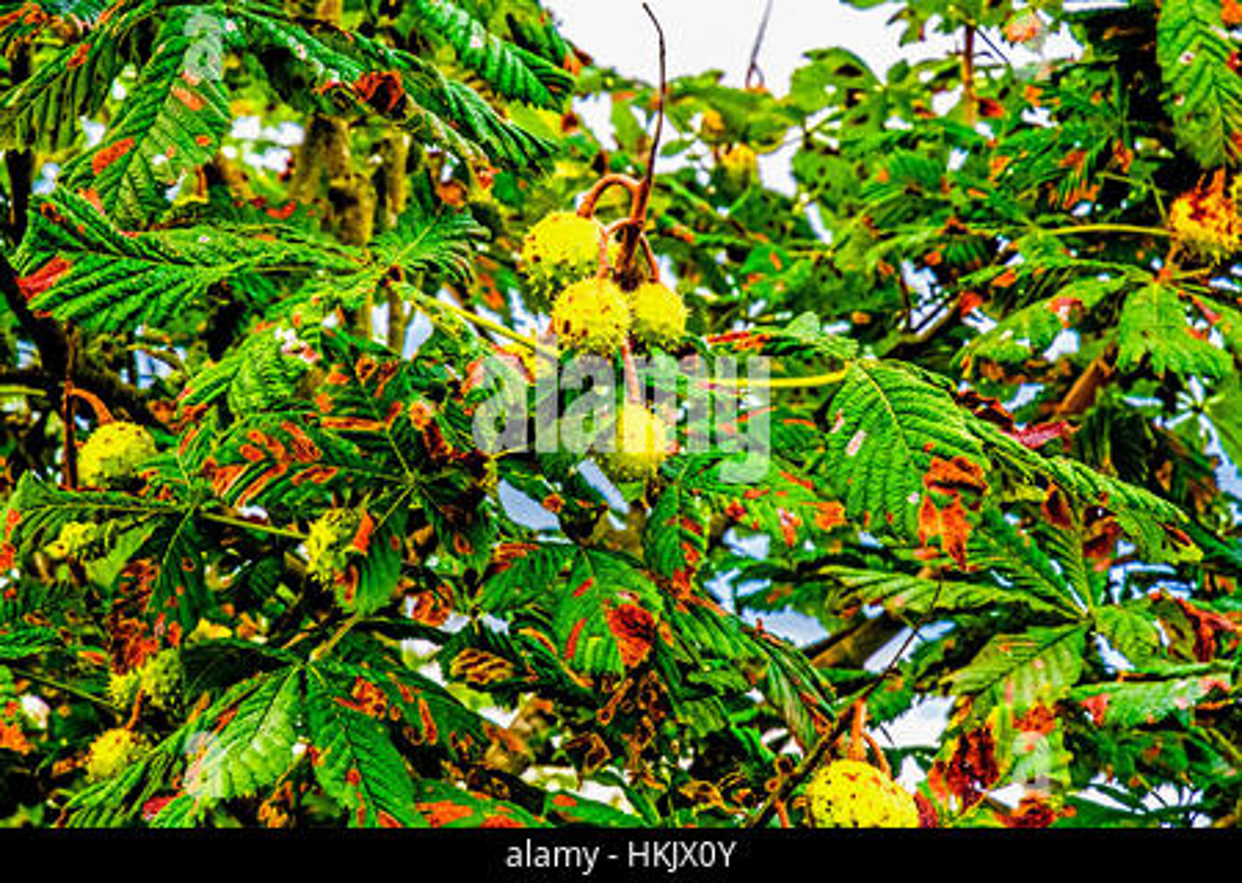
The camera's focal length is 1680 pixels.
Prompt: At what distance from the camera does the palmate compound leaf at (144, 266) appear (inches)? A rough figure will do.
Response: approximately 32 inches

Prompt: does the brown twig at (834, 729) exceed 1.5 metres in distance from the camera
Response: no

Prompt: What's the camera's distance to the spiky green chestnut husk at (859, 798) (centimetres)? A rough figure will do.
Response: approximately 77 centimetres

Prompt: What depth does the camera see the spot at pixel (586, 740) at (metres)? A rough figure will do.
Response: approximately 0.96 metres

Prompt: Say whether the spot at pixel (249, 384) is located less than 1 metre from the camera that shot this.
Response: yes

